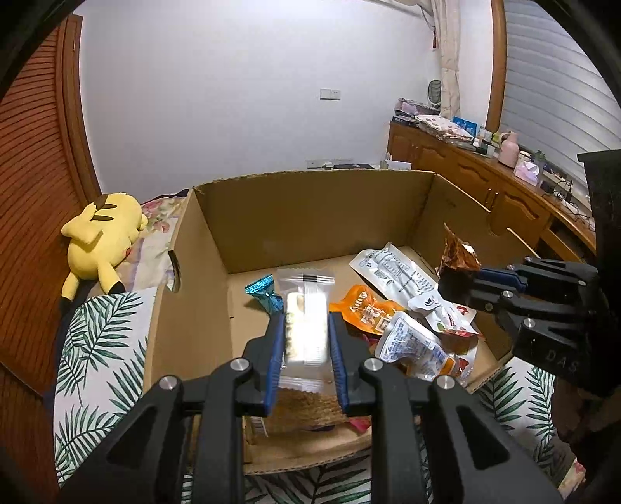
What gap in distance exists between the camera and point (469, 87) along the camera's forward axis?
1203 millimetres

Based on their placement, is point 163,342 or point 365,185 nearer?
point 163,342

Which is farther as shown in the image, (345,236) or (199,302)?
(345,236)

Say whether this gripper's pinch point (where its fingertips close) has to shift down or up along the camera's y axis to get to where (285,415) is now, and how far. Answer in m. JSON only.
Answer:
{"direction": "down", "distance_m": 0.078}

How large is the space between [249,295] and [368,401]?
0.729 ft

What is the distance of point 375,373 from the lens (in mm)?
73

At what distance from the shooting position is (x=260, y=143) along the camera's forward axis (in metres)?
1.67

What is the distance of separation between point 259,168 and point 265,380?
1921 millimetres

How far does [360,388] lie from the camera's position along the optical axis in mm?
71

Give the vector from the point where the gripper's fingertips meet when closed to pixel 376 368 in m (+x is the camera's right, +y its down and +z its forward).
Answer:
(0.024, 0.005, -0.055)

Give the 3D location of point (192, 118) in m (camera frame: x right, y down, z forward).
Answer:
(-0.834, -0.999, 1.349)

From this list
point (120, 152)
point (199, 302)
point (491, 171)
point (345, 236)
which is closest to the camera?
point (199, 302)

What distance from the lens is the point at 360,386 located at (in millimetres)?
72

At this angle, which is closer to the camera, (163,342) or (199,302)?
(163,342)

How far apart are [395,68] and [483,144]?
3.255 ft

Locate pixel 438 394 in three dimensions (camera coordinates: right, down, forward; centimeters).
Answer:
(4.2, 4.5, 6.0)

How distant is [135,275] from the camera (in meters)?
0.60

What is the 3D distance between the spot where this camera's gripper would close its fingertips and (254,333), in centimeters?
12.2

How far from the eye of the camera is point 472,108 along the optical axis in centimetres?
127.1

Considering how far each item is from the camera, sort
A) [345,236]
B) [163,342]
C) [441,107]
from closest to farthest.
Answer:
[163,342], [345,236], [441,107]

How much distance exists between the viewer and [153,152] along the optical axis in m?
1.40

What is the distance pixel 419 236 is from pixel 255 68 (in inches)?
66.39

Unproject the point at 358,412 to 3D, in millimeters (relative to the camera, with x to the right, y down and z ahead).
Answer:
(16, 51, 65)

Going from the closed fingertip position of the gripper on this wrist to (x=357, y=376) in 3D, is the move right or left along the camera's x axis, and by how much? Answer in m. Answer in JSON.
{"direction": "right", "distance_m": 0.017}

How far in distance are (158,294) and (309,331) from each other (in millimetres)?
84

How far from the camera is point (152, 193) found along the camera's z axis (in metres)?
1.59

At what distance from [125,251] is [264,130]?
1377 mm
